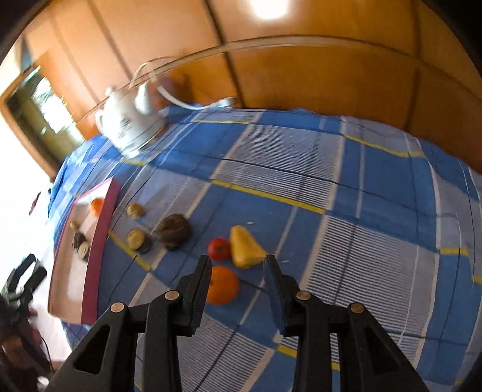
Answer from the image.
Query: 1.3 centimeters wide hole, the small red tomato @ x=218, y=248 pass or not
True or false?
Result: false
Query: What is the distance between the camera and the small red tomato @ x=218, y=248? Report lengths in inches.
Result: The camera is 7.5 inches from the small red tomato @ x=218, y=248.
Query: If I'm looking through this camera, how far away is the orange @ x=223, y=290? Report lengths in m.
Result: Maybe 0.157 meters.
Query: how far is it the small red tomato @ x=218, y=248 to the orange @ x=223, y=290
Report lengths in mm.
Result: 47 millimeters or so.
